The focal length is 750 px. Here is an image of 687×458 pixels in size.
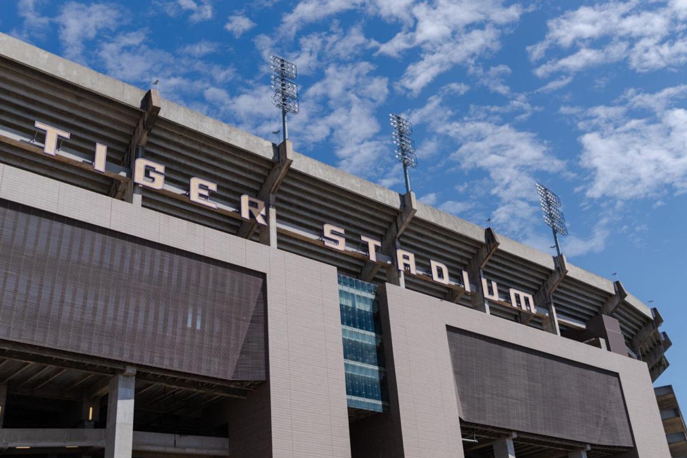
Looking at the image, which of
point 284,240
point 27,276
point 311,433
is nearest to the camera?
point 27,276

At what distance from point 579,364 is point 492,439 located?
15.4 metres

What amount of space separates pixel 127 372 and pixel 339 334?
56.8 feet

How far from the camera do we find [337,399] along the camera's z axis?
55.3 meters

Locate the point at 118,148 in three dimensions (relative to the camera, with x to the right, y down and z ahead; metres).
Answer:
(-16.56, -5.94, 55.59)

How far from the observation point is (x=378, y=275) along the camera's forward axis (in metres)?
72.8

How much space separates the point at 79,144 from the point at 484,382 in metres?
39.9

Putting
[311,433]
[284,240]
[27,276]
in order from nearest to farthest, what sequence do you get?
[27,276]
[311,433]
[284,240]

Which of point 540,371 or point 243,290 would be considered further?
point 540,371

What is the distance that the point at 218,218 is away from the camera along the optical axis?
2440 inches

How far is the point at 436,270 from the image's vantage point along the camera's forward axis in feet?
242

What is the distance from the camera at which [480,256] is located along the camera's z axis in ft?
256

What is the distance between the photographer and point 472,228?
252ft

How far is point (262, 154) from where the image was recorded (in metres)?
60.5

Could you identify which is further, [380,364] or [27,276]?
[380,364]

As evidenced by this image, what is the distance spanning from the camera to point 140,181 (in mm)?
53951

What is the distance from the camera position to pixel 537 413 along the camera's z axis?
2853 inches

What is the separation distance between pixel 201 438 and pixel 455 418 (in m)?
21.6

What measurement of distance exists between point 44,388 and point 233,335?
1365 centimetres

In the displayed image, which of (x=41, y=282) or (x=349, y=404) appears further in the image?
(x=349, y=404)

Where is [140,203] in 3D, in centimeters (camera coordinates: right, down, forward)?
(-1454, -182, 5412)

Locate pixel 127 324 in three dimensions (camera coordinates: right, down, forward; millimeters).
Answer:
(-13602, 5972, 47445)

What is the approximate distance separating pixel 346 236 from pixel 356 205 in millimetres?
3058
